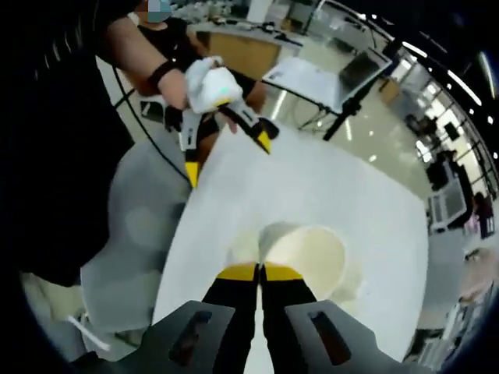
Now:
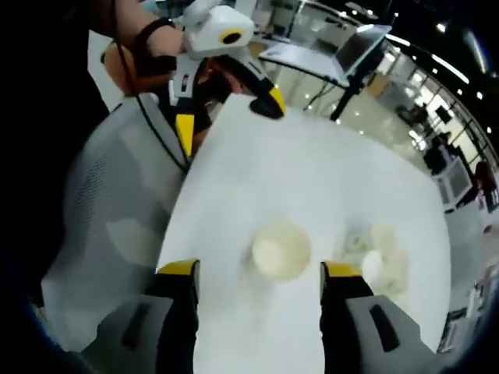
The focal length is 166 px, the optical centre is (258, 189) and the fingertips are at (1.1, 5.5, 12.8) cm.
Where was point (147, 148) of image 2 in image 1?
[160, 167]
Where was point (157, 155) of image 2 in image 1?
[167, 171]
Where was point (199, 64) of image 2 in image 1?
[201, 117]
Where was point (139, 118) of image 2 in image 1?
[153, 150]
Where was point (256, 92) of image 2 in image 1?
[248, 134]
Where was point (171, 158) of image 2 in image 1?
[178, 173]
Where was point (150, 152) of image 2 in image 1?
[162, 172]
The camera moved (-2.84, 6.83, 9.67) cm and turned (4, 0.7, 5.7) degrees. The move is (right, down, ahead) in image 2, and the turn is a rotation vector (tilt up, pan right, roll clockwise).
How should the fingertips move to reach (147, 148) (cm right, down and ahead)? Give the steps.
Match in image 1: (160, 167)
Lens distortion: too large to triangulate
Estimated depth ≈ 21.0 cm
Right of the camera ≈ -17.1 cm
Down from the camera ≈ -6.4 cm
Offset = (right, down, depth) - fingertips = (-17.1, -6.4, 21.0) - (1.1, 5.5, 12.8) = (-18.2, -11.9, 8.2) cm
Between the fingers? no
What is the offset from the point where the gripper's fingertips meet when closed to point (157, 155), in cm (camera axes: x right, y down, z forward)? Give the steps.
Match in image 1: (167, 171)
Lens distortion: too large to triangulate
Estimated depth ≈ 23.2 cm
Right of the camera ≈ -16.6 cm
Down from the camera ≈ -5.7 cm
Offset = (right, down, depth) - fingertips = (-16.6, -5.7, 23.2) - (1.1, 5.5, 12.8) = (-17.7, -11.2, 10.4) cm
Between the fingers? no
